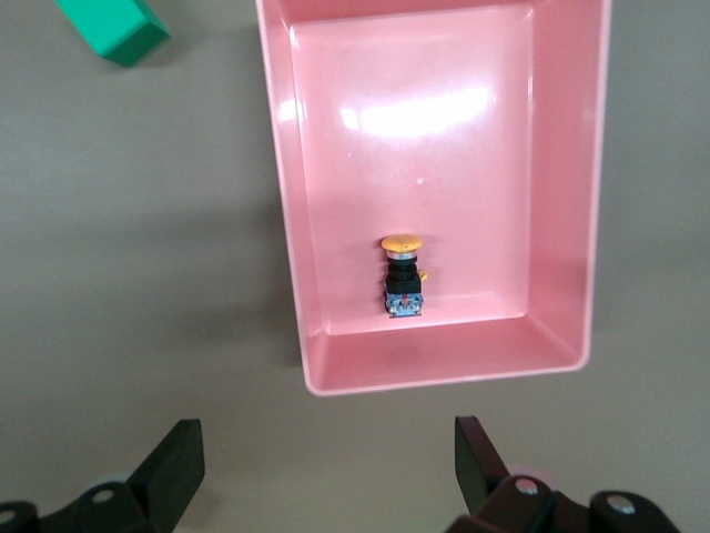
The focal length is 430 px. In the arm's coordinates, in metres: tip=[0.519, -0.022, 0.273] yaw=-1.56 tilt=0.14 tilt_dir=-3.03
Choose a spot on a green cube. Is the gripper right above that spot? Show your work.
Green cube: at (122, 30)
Going straight down, the gripper lands at: (339, 258)
Error right in the picture ≈ -0.162 m
Error up in the picture ≈ 0.198 m
Picture right, in the arm's axes = (cos(yaw), sin(yaw)) = (cos(-1.56), sin(-1.56)) = (0.011, -1.000)
Picture up, in the arm's axes = (-sin(yaw), cos(yaw)) = (1.000, 0.011)
Move = error right × picture right + error up × picture up = -0.162 × (0.011, -1.000) + 0.198 × (1.000, 0.011) = (0.196, 0.164) m
Goal = tip + move = (0.519, -0.022) + (0.196, 0.164) = (0.715, 0.142) m
Distance to move = √(0.196² + 0.164²) = 0.256 m
Lined up (within 0.02 m)? 0.256 ≥ 0.02, so no
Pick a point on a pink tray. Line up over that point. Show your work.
Pink tray: at (442, 121)
Going straight down, the gripper lands at: (339, 258)
Error right in the picture ≈ 0.098 m
Error up in the picture ≈ 0.130 m
Picture right, in the arm's axes = (cos(yaw), sin(yaw)) = (cos(-1.56), sin(-1.56)) = (0.011, -1.000)
Picture up, in the arm's axes = (-sin(yaw), cos(yaw)) = (1.000, 0.011)
Move = error right × picture right + error up × picture up = 0.098 × (0.011, -1.000) + 0.130 × (1.000, 0.011) = (0.131, -0.097) m
Goal = tip + move = (0.519, -0.022) + (0.131, -0.097) = (0.650, -0.119) m
Distance to move = √(0.131² + (-0.097)²) = 0.163 m
Lined up to begin with (within 0.02 m)? 0.163 ≥ 0.02, so no
